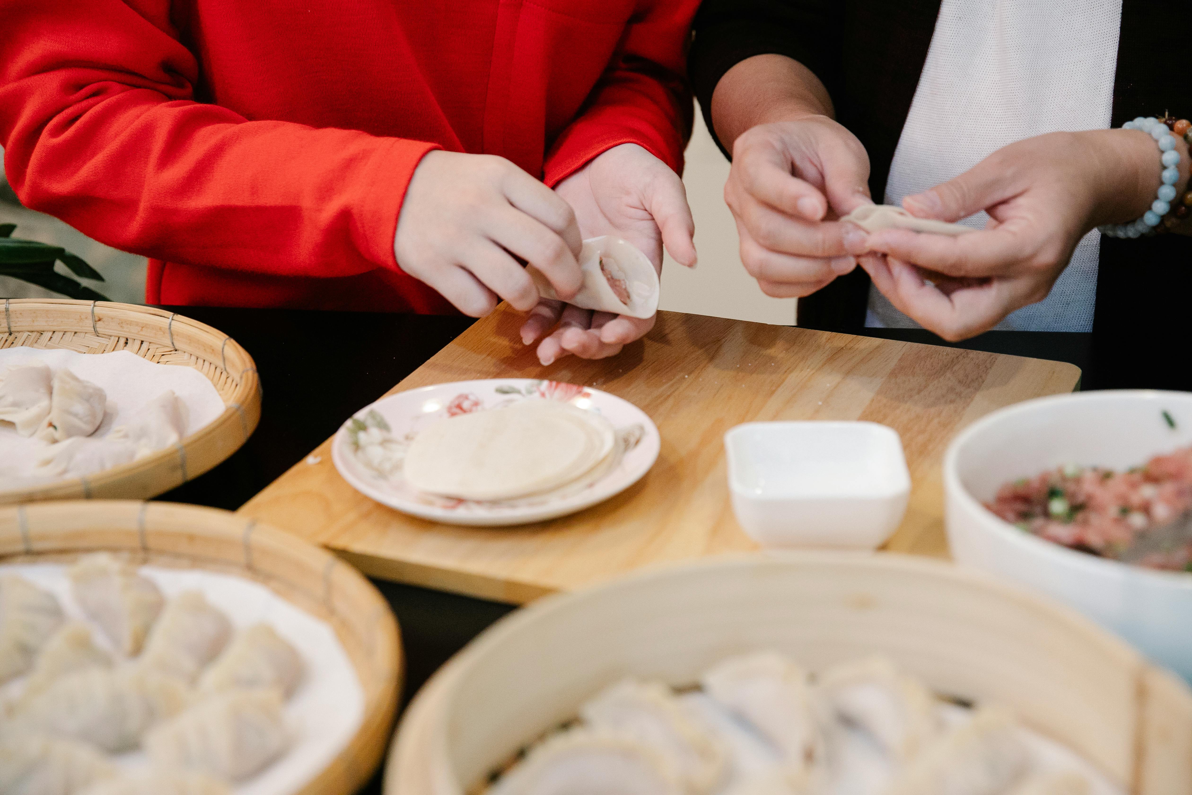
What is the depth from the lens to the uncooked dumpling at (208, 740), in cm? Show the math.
Edges: (154, 760), (280, 697)
Physical size parallel to the image plane ≈ 4.9 cm
Apparent size = √((280 − 154)² + (760 − 697)²) = 141 px
Focal length ≈ 1770 px
Distance = focal length × physical size / apparent size = 1770 × 4.9 / 141 = 61.5 cm
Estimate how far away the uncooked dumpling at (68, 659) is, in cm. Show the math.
Edges: (16, 704), (112, 658)
Physical size parallel to the image plane ≈ 3.9 cm
Apparent size = √((112 − 16)² + (704 − 658)²) = 106 px
Distance = focal length × physical size / apparent size = 1770 × 3.9 / 106 = 65.1 cm
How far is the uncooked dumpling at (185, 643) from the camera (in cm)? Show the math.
Edges: (202, 595), (157, 670)
Physical size parallel to the image plane ≈ 3.2 cm
Apparent size = √((202 − 157)² + (670 − 595)²) = 87 px
Distance = focal length × physical size / apparent size = 1770 × 3.2 / 87 = 65.1 cm
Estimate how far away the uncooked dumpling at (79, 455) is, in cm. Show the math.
Edges: (37, 461), (135, 448)
Physical size parallel to the image plane ≈ 4.4 cm
Apparent size = √((135 − 37)² + (461 − 448)²) = 99 px
Distance = focal length × physical size / apparent size = 1770 × 4.4 / 99 = 78.7 cm
